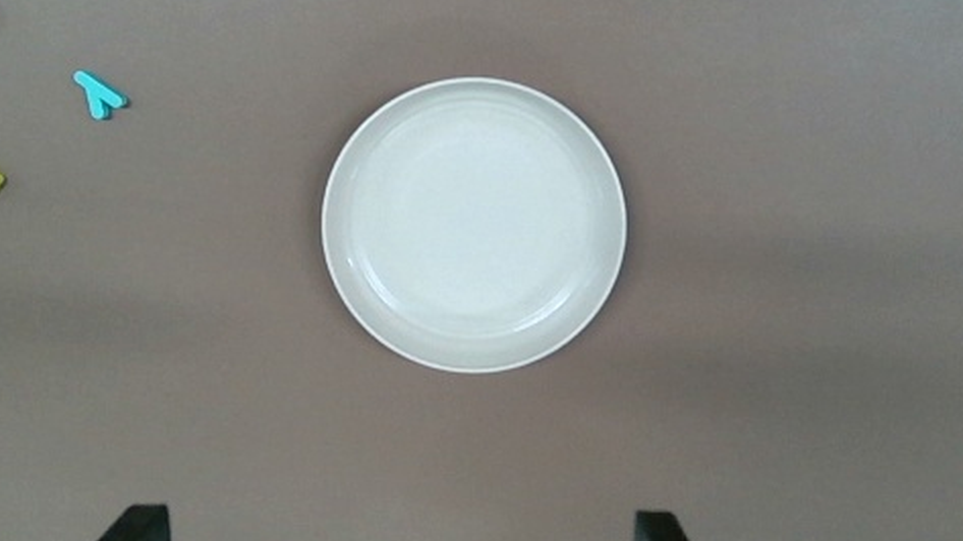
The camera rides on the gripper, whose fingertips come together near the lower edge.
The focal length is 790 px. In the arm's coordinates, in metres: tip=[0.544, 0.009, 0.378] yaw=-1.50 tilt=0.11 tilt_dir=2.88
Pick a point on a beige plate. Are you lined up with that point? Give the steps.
Beige plate: pixel (473, 222)
Spot straight below the gripper: (459, 207)
Gap right in the image ≈ 0.009 m
Gap up in the image ≈ -0.011 m
Image right, in the arm's axes = (cos(yaw), sin(yaw)) = (cos(-1.50), sin(-1.50)) = (0.071, -0.997)
Image up, in the arm's axes = (-sin(yaw), cos(yaw)) = (0.997, 0.071)
Move = gap right × image right + gap up × image up = 0.009 × (0.071, -0.997) + (-0.011) × (0.997, 0.071) = (-0.010, -0.010) m
Goal = tip + move = (0.544, 0.009) + (-0.010, -0.010) = (0.534, -0.001) m
Distance to move = √((-0.010)² + (-0.010)²) = 0.014 m
Lined up (within 0.02 m)? 0.014 < 0.02, so yes
